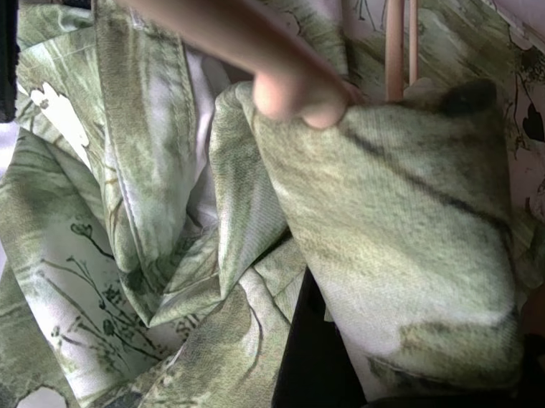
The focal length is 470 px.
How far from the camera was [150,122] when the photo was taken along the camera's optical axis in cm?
15.4

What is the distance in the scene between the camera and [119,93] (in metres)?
0.160

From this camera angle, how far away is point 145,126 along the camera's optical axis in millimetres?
154

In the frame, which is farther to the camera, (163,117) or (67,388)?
(67,388)

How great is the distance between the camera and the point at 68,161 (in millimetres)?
227

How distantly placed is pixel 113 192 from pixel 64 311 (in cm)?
6.2

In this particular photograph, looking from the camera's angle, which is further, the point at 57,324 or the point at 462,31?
the point at 462,31

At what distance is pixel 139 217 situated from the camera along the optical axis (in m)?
0.160

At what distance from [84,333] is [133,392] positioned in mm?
37

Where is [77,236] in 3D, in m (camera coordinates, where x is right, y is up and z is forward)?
(-0.083, -0.014, 0.212)

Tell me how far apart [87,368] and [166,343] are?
0.029 metres

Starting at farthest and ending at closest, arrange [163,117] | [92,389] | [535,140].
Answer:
[535,140] > [92,389] > [163,117]

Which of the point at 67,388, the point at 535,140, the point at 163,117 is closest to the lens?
the point at 163,117

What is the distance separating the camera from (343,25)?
26.4cm

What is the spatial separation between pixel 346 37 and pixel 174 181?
156 millimetres

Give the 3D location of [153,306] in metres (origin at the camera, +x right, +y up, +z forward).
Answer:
(-0.044, -0.039, 0.182)

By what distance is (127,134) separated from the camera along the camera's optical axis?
0.156 meters

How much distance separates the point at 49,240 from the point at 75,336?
0.043 m

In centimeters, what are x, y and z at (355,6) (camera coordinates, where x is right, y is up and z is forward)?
(4.9, 11.7, 26.7)

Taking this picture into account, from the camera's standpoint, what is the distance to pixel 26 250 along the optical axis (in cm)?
20.0

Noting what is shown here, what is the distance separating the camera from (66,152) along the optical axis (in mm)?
226

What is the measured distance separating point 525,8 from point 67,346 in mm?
317
